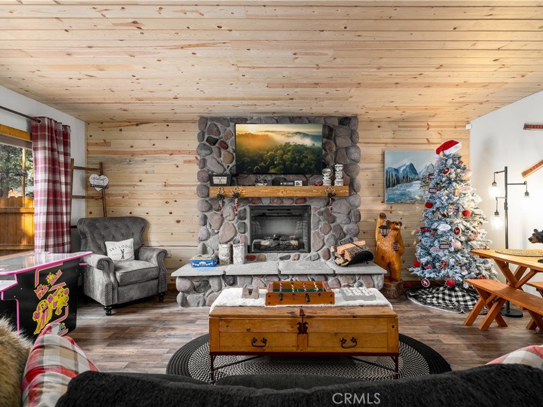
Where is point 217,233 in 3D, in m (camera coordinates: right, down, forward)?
(-0.76, 0.43, 4.22)

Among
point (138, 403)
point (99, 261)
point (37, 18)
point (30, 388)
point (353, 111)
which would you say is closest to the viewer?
point (138, 403)

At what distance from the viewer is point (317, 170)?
4103mm

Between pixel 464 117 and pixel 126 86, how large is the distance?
4420 millimetres

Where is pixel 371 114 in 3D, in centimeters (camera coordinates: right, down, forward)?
(141, -124, 405)

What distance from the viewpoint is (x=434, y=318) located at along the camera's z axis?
10.1 feet

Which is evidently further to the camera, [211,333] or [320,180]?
[320,180]

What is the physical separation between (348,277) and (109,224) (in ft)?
10.7

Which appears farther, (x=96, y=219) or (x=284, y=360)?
(x=96, y=219)

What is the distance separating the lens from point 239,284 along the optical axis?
11.7 feet

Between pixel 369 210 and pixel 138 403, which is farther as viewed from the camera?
pixel 369 210

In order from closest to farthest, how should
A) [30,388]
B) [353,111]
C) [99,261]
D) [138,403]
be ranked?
[138,403]
[30,388]
[99,261]
[353,111]

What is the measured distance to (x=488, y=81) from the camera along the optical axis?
9.61 ft

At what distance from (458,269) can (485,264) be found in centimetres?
40

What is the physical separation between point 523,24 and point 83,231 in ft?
15.9

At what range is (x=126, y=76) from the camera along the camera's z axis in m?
2.87

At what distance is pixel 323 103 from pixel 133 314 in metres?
3.34

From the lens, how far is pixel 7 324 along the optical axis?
2.82 ft

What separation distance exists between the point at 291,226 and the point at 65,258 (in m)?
2.68

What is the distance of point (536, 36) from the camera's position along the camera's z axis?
6.95 feet

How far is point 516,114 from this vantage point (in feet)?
11.5

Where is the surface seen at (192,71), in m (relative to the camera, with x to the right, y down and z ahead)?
(-0.74, -1.23, 2.76)

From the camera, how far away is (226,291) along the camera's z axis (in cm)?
252
